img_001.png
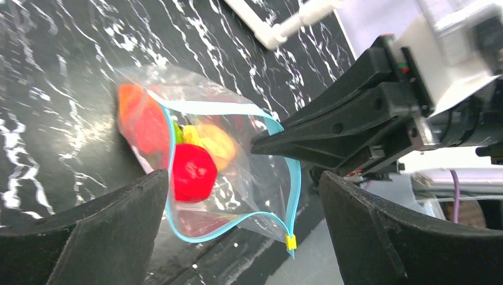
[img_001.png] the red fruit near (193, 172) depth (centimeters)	29.0
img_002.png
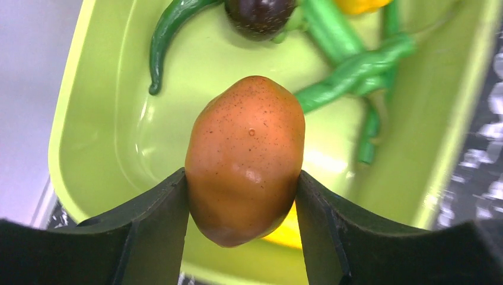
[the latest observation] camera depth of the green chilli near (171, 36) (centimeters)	25.5
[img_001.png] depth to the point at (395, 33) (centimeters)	63.4
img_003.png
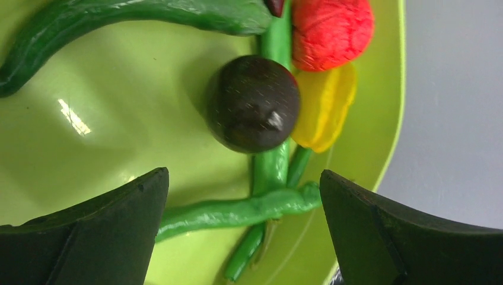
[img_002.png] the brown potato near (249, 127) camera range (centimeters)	11.1
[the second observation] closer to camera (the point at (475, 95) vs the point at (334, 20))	point at (334, 20)
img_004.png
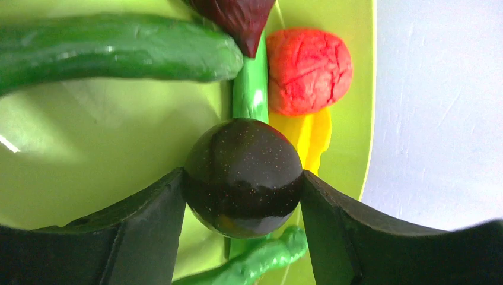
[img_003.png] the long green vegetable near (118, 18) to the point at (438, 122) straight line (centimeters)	35.1
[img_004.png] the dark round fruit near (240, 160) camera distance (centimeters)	11.8
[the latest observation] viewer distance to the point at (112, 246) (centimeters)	6.5
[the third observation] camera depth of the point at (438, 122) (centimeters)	30.9
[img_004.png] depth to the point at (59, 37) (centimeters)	7.8
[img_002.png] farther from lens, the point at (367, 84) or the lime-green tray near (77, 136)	point at (367, 84)
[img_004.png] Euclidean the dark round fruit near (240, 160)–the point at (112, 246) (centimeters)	6.4
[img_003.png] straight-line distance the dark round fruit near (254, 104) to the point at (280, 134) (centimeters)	2.6
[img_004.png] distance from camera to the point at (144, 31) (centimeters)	9.5
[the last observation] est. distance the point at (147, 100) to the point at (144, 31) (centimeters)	4.1
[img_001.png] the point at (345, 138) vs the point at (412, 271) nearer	point at (412, 271)
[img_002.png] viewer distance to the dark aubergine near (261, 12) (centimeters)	21.5
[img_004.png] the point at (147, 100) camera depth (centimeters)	13.0
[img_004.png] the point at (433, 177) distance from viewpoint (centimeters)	32.0
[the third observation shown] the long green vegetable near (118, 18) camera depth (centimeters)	12.5
